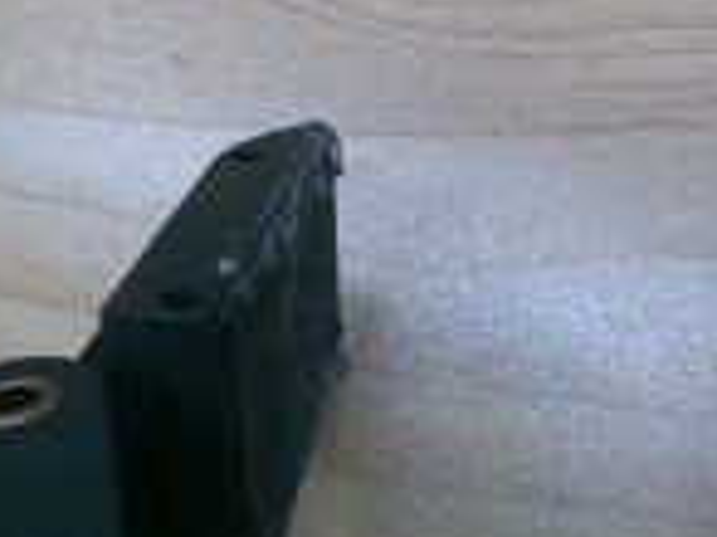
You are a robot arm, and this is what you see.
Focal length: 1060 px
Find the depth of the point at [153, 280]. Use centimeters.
7.2 centimeters.
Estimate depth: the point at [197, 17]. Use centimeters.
12.9 centimeters.
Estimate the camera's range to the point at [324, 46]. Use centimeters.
12.5 centimeters.
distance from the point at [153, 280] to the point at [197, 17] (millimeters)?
65 millimeters.
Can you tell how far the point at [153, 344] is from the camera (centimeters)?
6.9 centimeters.
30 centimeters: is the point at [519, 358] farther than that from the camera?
No.
